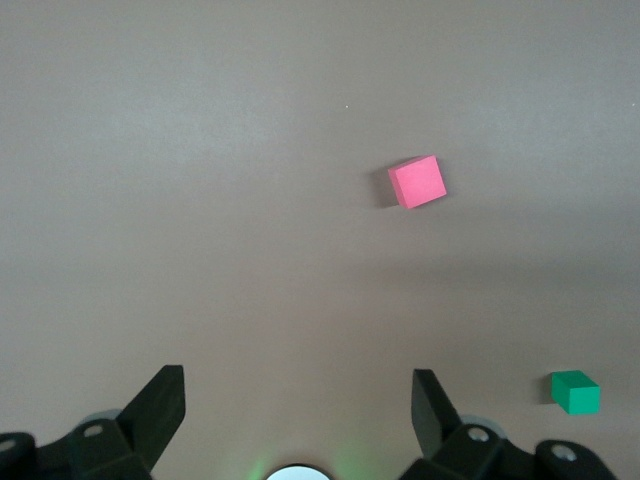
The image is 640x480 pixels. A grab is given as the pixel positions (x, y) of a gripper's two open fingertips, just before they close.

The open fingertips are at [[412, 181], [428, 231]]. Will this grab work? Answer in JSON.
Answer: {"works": false, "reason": "finger_hits_object"}

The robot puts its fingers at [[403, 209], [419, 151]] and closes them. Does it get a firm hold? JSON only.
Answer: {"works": true}

